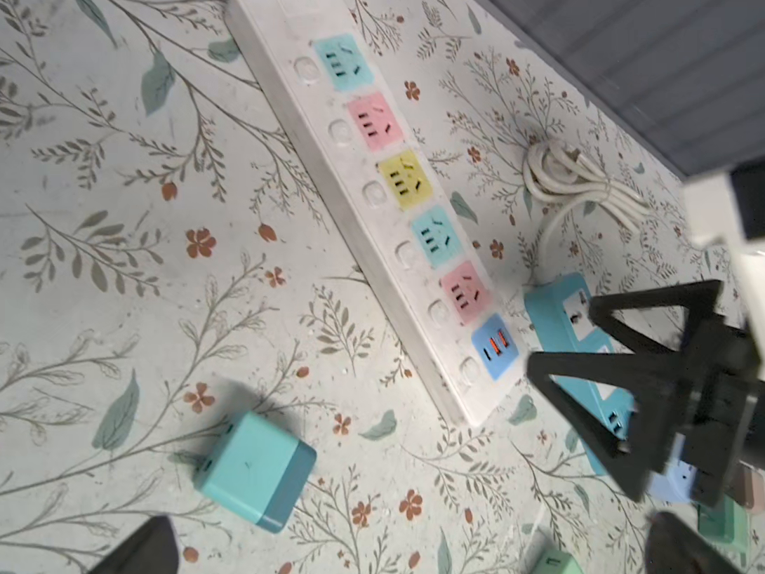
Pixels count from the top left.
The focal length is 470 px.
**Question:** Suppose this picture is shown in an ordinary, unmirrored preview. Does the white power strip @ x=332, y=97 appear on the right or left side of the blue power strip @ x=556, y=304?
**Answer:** left

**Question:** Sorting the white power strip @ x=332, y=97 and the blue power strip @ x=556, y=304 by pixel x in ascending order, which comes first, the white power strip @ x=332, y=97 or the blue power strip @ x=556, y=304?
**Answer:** the white power strip

